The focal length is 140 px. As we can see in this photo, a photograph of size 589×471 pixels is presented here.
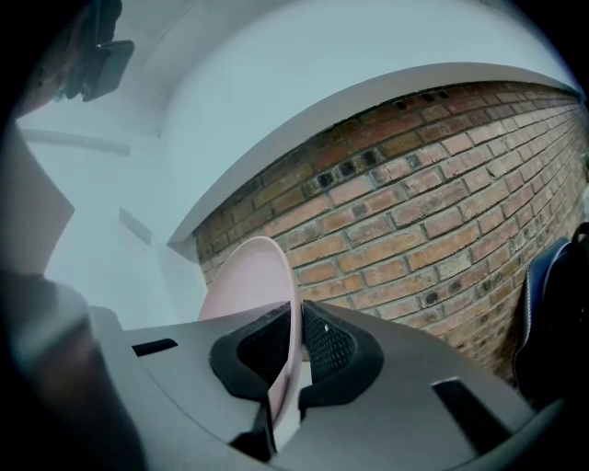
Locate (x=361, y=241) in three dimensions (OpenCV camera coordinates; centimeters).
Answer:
(16.2, 1.8, 34.1)

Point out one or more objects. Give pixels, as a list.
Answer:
- brick wall (442,212)

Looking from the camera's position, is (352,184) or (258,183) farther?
(258,183)

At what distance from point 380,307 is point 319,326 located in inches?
13.65

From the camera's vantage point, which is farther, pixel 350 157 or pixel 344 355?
pixel 350 157

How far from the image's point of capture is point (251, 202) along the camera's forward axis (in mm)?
480

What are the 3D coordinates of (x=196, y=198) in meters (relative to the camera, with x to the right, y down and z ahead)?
(-0.325, -0.116, 0.380)

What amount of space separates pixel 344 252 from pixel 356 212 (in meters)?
0.109

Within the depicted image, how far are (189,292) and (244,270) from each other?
0.632 m

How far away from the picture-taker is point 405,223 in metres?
0.294

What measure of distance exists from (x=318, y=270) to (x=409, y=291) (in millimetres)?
255

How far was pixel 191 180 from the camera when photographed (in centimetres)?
39.0

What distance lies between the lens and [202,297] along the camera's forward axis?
59.6cm

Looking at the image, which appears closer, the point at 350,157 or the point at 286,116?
the point at 286,116

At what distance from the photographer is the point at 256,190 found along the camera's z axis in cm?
47.0

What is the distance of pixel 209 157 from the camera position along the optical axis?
0.347m

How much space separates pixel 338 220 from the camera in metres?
0.363

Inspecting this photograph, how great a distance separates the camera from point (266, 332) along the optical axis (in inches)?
2.83
